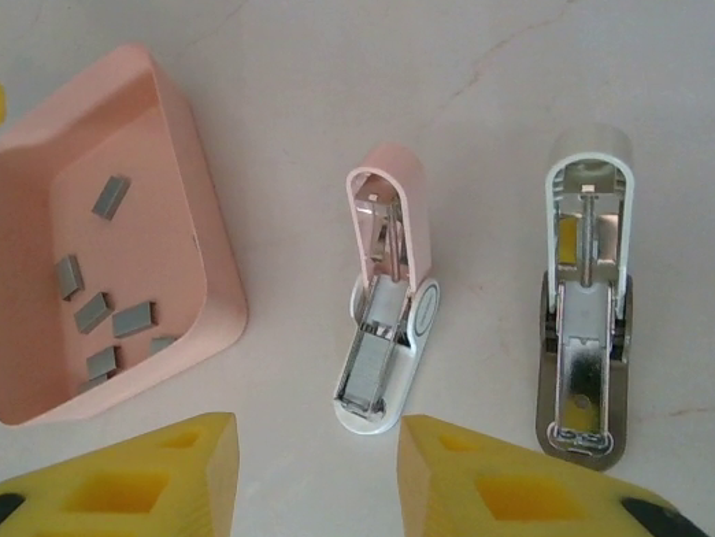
**Find the left/right offset of the pink-and-white stapler at (385, 304) relative to the tips of the gripper. (in m) Positive means right.**
+0.026

**fingertips to the pink-and-white stapler at (385, 304), forward component along the gripper's axis only in m?**
0.107

